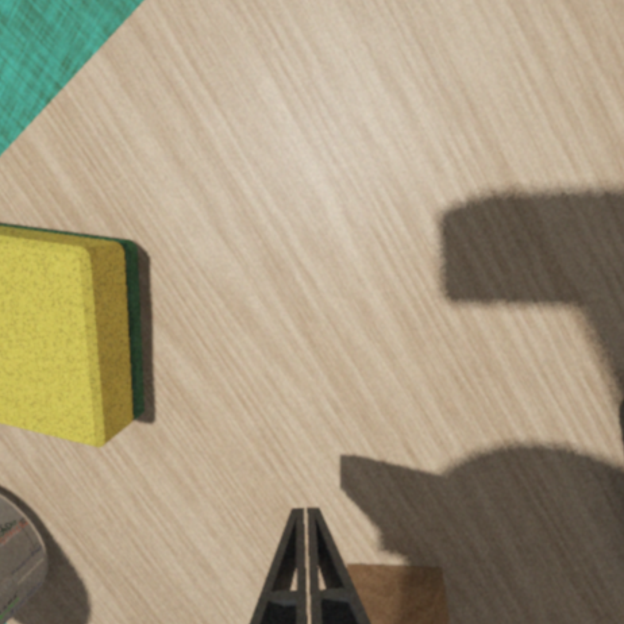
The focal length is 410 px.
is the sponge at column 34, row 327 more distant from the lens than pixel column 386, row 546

no

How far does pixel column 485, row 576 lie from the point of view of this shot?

approximately 13.9 centimetres

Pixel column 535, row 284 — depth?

approximately 11.2 centimetres

